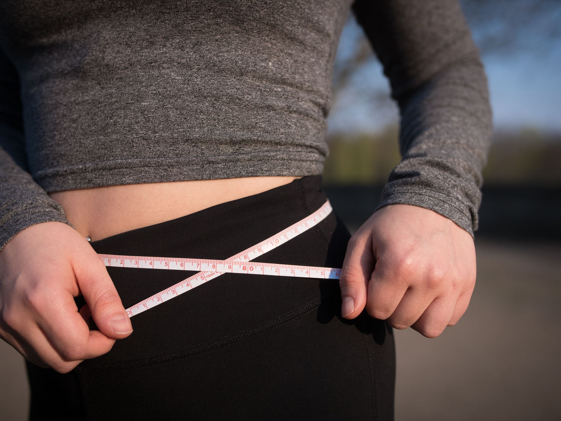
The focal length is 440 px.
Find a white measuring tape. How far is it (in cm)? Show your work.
Pixel: (226, 265)
Edges: (106, 265), (339, 269)
Apparent size = √((339 - 106)² + (269 - 265)²) = 233 px
Actual size ≈ 15.2 cm
Depth = focal length × actual size / apparent size = 440 × 15.2 / 233 = 28.7 cm
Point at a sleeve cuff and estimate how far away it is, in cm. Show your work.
Pixel: (434, 205)
Edges: (385, 193), (476, 219)
Apparent size = √((476 - 385)² + (219 - 193)²) = 95 px
Actual size ≈ 6.4 cm
Depth = focal length × actual size / apparent size = 440 × 6.4 / 95 = 29.6 cm
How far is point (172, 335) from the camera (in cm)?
27.1
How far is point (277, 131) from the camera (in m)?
0.305
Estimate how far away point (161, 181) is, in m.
0.293
